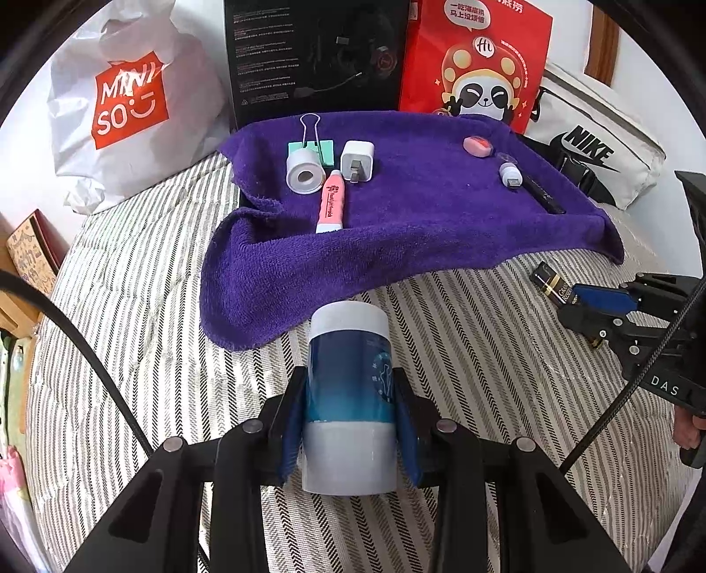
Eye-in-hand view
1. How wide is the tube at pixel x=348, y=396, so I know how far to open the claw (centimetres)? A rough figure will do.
3 centimetres
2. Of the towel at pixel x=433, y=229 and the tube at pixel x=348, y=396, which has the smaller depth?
the tube
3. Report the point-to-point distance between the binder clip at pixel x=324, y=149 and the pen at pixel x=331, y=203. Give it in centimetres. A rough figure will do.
8 centimetres
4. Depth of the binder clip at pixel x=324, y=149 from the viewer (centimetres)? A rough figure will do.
21 centimetres
